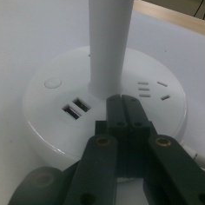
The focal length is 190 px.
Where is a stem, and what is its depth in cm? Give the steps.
Pixel: (107, 44)
Edges: (89, 47), (125, 47)
Size in the image = 125 - 89 = 36 px
Actual size ~ 1.6 cm
Distance from the camera = focal length * actual size / size in the image = 190 * 1.6 / 36 = 8.4 cm
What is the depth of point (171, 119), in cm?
11.7
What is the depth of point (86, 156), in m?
0.062
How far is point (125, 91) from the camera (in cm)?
13.0
